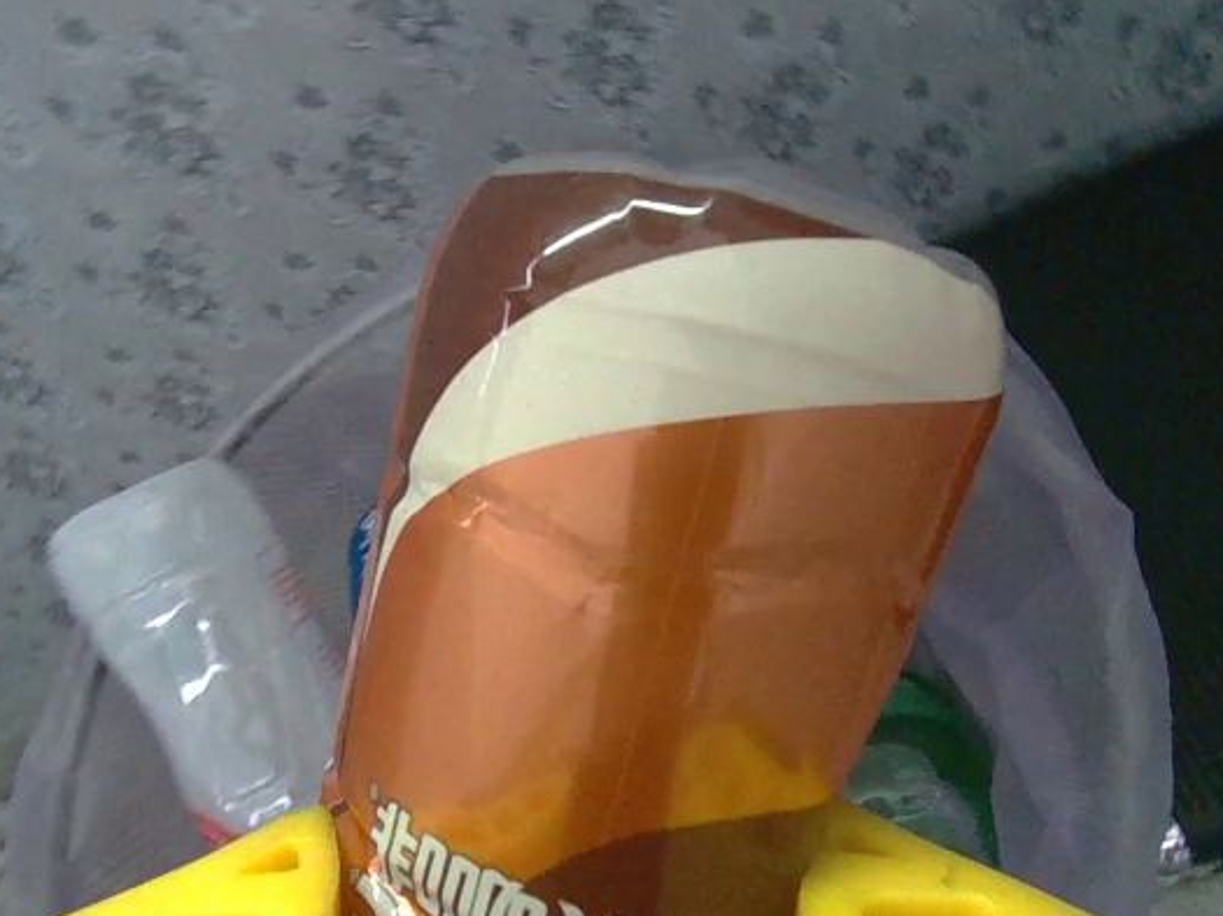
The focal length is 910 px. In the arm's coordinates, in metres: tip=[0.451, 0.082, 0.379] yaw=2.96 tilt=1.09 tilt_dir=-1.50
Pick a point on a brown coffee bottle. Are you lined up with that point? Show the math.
Brown coffee bottle: pixel (662, 562)
Spot straight below the gripper: (558, 860)
Gap right in the picture ≈ 0.026 m
Gap up in the picture ≈ 0.010 m
Picture right, in the arm's axes = (cos(yaw), sin(yaw)) = (cos(2.96), sin(2.96)) = (-0.984, 0.181)
Picture up, in the arm's axes = (-sin(yaw), cos(yaw)) = (-0.181, -0.984)
Move = gap right × picture right + gap up × picture up = 0.026 × (-0.984, 0.181) + 0.010 × (-0.181, -0.984) = (-0.027, -0.005) m
Target = tip + move = (0.451, 0.082) + (-0.027, -0.005) = (0.424, 0.077) m
Distance to move = √((-0.027)² + (-0.005)²) = 0.027 m
Lined up (within 0.02 m)? 0.027 ≥ 0.02, so no
